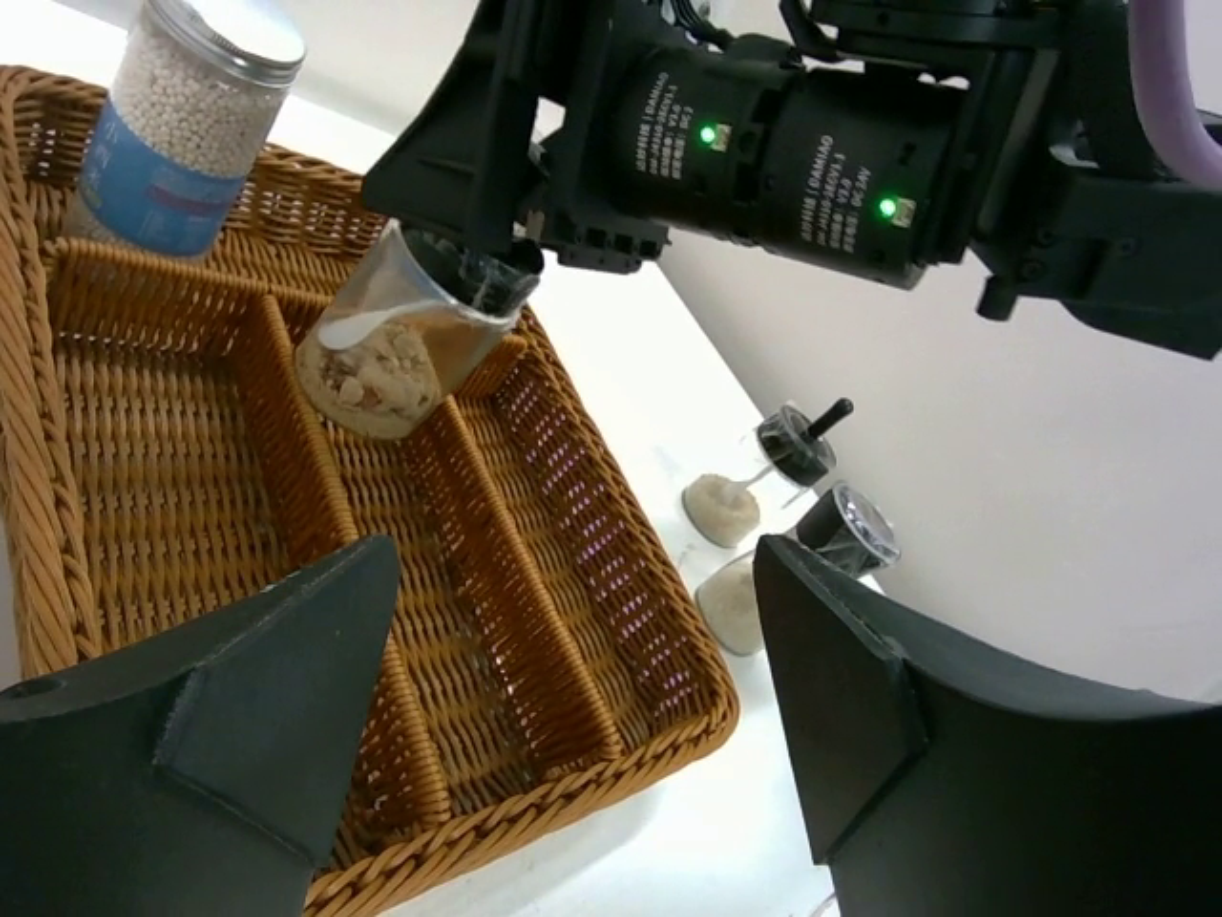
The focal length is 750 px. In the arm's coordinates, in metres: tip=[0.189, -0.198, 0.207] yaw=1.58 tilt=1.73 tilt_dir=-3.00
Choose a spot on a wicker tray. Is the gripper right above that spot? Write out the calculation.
Wicker tray: pixel (554, 673)
Spot straight below the gripper: (230, 875)
Offset right in the image: about 0.094 m
Offset up in the image: about 0.097 m
Image right, in the arm's axes = (cos(yaw), sin(yaw)) = (cos(1.58), sin(1.58)) = (-0.009, 1.000)
Image up, in the arm's axes = (-sin(yaw), cos(yaw)) = (-1.000, -0.009)
Move = offset right * image right + offset up * image up = 0.094 * (-0.009, 1.000) + 0.097 * (-1.000, -0.009) = (-0.098, 0.093) m
Target = tip + move = (0.189, -0.198) + (-0.098, 0.093) = (0.091, -0.105) m
Distance to move = sqrt((-0.098)^2 + 0.093^2) = 0.135 m
Lined up (within 0.02 m)? 0.135 >= 0.02, so no
